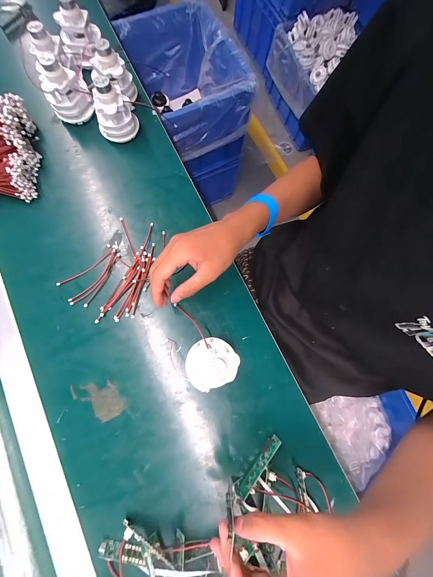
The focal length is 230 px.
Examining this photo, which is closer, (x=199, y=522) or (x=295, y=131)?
(x=199, y=522)

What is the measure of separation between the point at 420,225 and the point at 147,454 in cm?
41.5

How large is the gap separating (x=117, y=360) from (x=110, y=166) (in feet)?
1.104

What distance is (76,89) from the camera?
402 millimetres

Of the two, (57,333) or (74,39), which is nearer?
(57,333)

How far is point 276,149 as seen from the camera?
137.8 cm

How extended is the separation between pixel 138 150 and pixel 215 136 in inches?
20.07

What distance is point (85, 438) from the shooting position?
318 millimetres

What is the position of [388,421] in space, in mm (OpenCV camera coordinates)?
(700, 541, 925)

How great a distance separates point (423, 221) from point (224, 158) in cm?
93.5

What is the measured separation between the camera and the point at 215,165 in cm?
99.2

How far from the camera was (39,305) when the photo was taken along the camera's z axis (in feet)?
1.134

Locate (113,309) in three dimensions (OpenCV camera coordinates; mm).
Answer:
(-162, 33, 356)

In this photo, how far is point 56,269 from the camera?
36.6cm

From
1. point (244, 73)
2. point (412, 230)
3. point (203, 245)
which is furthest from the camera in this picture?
point (244, 73)

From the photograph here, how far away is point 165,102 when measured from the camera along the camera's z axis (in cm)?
98.7

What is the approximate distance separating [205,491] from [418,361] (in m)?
0.315

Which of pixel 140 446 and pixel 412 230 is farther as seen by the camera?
pixel 140 446

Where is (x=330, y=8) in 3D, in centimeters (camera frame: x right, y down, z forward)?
(56.6, -138.5, 112.1)

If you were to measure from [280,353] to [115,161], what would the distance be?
441 millimetres

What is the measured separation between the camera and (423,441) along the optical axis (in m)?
0.272

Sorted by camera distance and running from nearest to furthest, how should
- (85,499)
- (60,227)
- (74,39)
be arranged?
1. (85,499)
2. (60,227)
3. (74,39)

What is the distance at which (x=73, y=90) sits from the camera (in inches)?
15.40
